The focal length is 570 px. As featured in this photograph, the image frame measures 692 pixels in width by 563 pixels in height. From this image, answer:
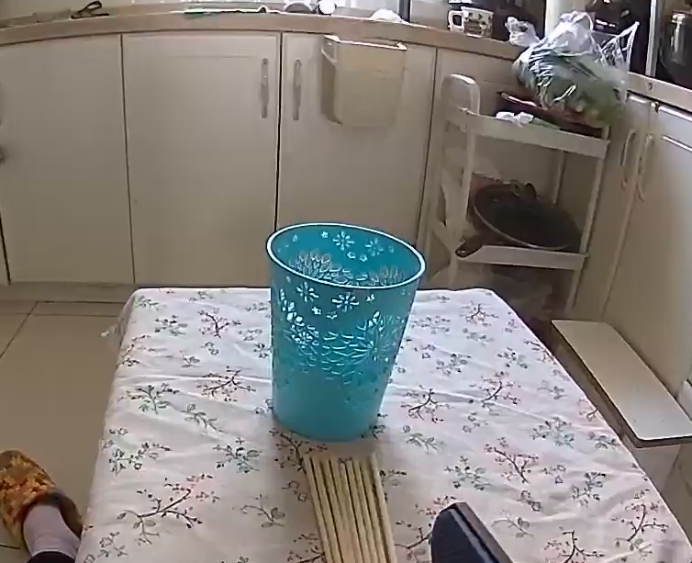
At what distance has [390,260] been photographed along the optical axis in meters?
0.515

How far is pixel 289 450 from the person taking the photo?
1.541 feet

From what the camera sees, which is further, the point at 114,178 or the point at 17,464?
the point at 114,178

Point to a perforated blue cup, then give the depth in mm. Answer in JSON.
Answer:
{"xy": [343, 332], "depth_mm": 439}

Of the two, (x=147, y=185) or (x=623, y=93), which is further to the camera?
(x=147, y=185)

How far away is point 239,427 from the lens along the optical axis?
0.486 m

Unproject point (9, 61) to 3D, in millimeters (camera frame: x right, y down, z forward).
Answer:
(-770, -566, 1123)

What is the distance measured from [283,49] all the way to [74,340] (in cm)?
88.0

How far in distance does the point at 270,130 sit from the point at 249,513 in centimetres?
106.5

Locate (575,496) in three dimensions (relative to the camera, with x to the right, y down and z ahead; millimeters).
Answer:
(216, 179, 453)

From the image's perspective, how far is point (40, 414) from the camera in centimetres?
103.5

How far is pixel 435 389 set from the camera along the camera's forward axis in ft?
1.903

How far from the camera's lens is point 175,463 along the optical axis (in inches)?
16.83

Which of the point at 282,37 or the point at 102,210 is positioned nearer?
the point at 282,37

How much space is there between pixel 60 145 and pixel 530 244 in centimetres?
114.3

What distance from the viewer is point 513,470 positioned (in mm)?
480

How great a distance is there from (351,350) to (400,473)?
0.385 feet

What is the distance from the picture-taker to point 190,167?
1.320 m
